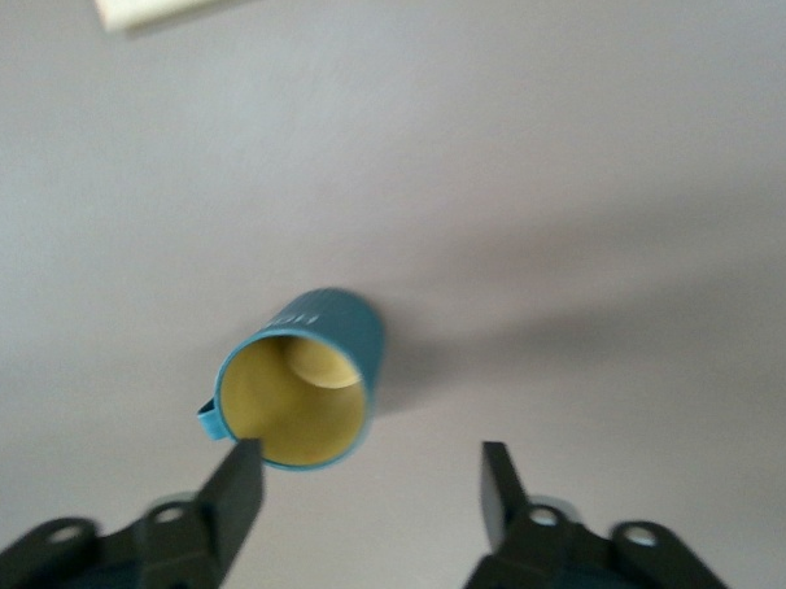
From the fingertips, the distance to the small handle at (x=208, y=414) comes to 170 mm.
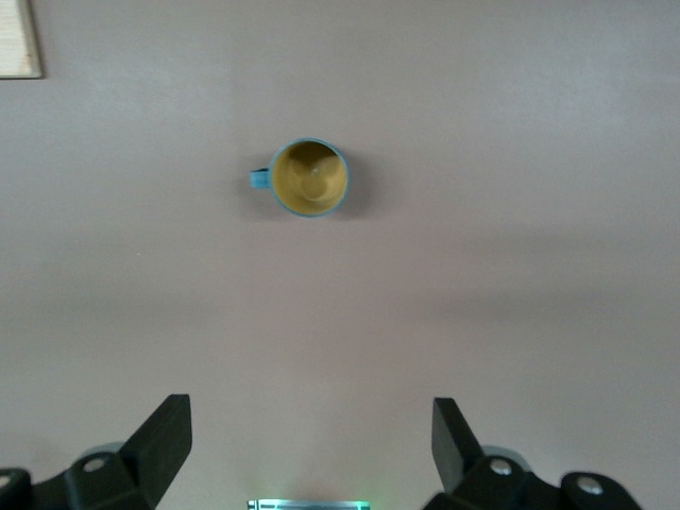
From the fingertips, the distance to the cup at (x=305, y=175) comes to 388 mm.
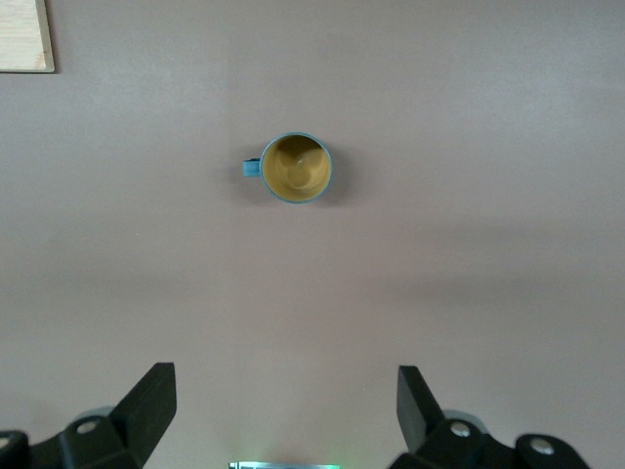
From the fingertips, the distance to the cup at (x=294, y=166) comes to 393 mm.
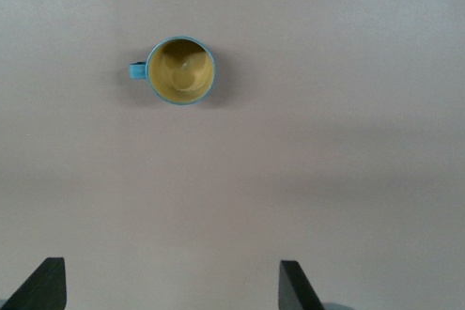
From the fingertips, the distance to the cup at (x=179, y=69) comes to 392 mm.
